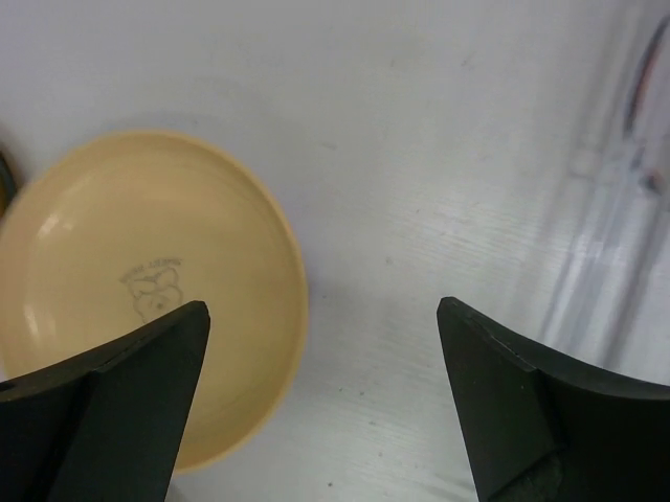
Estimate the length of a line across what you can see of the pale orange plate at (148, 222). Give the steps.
Physical size ≈ 20.5 cm
Edges: (11, 206), (298, 365)
Size in pixels = √((298 - 11)² + (365 - 206)²) = 328 px
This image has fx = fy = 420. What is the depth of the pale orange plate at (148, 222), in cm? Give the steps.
Distance = focal length × physical size / size in pixels = 420 × 20.5 / 328 = 26.2 cm
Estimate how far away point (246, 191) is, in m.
0.265
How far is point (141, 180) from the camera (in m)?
0.272
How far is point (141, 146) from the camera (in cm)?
26.8
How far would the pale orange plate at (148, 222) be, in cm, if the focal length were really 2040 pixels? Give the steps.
Distance = focal length × physical size / size in pixels = 2040 × 20.5 / 328 = 127.5 cm
